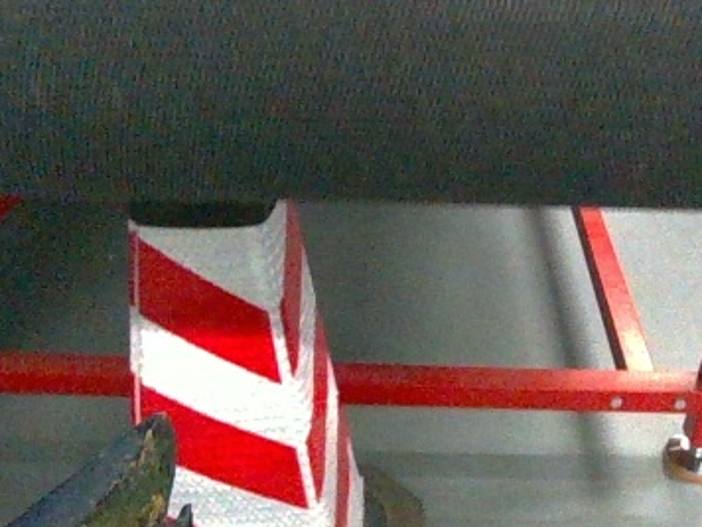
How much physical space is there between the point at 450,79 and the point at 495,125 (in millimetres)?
14

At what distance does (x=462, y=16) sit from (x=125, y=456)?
0.366ft

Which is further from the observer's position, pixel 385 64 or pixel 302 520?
pixel 302 520

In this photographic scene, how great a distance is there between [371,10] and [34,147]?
84mm

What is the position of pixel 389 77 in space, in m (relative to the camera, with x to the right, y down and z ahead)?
(0.008, -0.039, 0.168)

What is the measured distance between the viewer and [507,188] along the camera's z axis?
18.6cm

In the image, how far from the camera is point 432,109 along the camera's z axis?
0.171m

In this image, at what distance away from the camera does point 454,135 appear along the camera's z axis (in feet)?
0.573

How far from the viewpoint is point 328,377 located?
30.36 inches

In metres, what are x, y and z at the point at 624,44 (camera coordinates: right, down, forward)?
(0.057, -0.046, 0.161)

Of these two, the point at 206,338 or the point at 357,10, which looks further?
the point at 206,338

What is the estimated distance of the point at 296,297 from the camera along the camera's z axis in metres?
0.675

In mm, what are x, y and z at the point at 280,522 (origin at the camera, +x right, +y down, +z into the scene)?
(-60, 226, 701)

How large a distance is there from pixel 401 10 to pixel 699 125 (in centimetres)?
6.8

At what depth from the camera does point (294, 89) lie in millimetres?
171

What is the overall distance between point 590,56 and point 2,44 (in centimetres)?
12.4

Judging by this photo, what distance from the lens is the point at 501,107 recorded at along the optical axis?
0.168 m

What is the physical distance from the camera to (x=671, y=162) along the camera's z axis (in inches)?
6.84

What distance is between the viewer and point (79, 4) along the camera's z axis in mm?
171

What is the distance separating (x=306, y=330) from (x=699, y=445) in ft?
1.979

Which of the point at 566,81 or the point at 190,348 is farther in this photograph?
the point at 190,348
